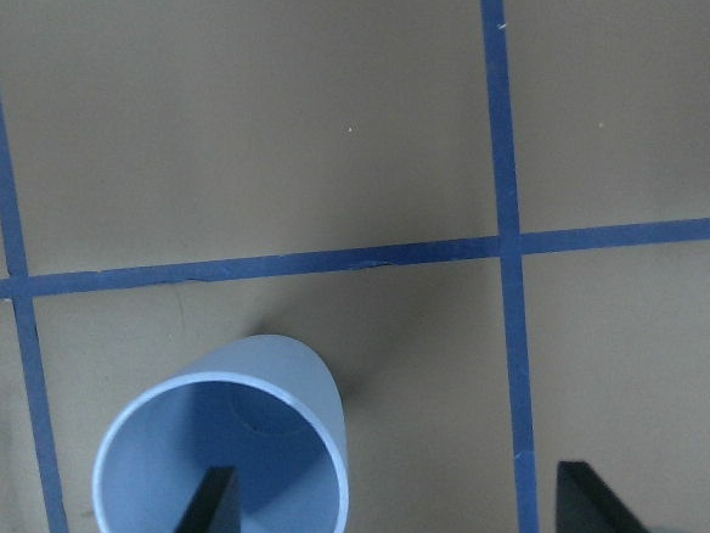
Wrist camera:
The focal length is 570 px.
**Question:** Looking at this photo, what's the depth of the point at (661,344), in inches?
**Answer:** 10.5 inches

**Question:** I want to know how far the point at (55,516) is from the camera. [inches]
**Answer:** 11.3 inches

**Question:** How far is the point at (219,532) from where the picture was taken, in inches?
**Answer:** 4.9 inches

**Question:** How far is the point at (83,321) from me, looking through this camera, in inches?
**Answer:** 10.8 inches

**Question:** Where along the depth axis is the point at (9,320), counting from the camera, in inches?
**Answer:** 10.8 inches

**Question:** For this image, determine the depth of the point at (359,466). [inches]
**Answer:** 10.9 inches

